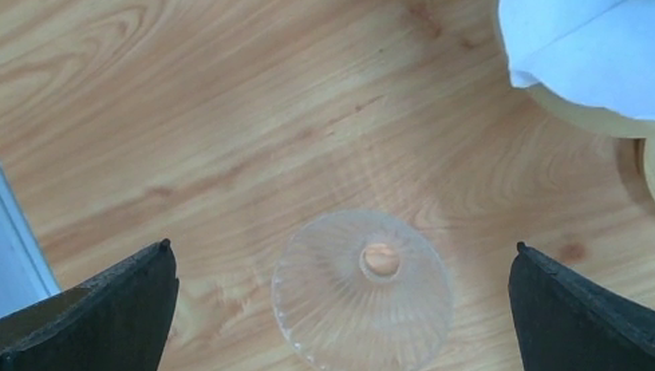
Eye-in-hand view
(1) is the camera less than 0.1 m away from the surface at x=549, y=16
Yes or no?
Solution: no
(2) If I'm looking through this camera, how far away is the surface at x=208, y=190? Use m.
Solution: approx. 0.399 m
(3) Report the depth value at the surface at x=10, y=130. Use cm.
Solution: approx. 43.0 cm
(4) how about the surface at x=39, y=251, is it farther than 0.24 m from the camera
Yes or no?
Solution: yes
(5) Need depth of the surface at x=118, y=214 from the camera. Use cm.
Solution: approx. 41.9 cm
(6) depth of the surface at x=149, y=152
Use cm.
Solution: approx. 40.6 cm
